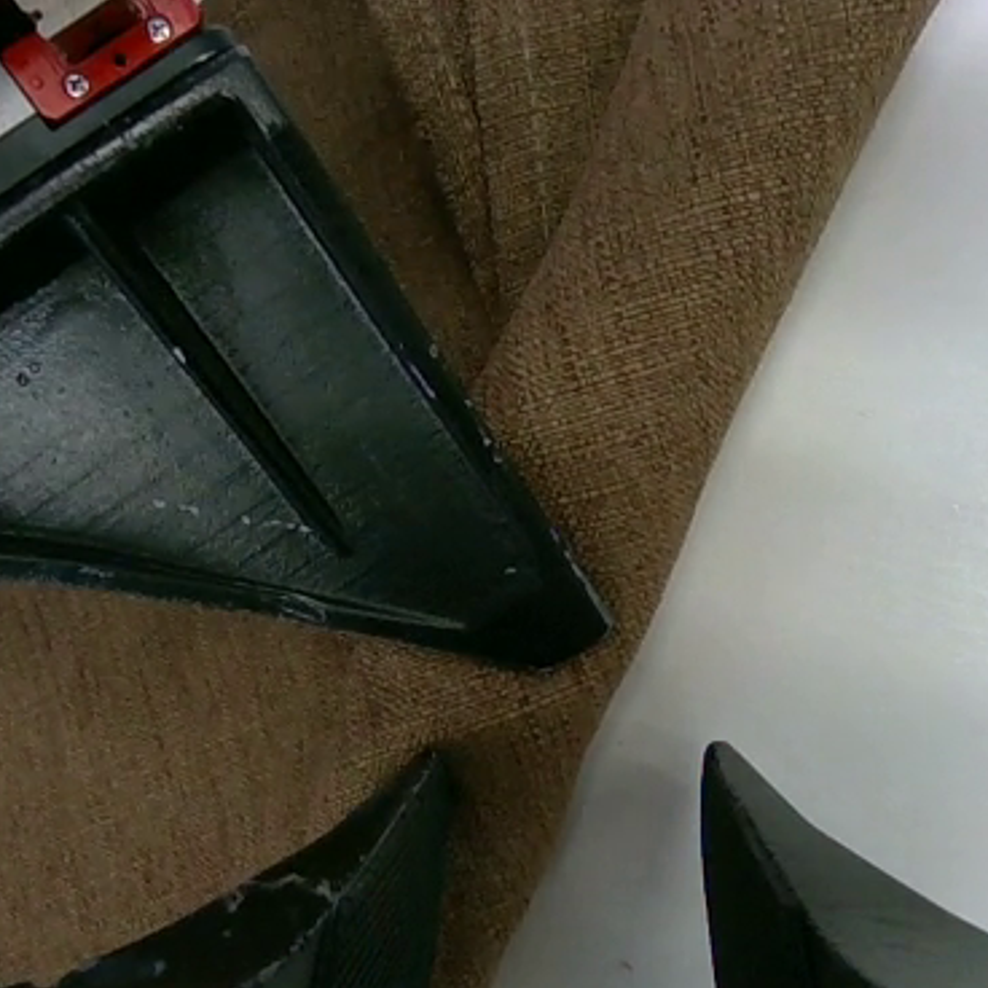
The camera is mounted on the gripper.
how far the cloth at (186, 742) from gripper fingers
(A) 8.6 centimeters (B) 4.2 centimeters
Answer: A
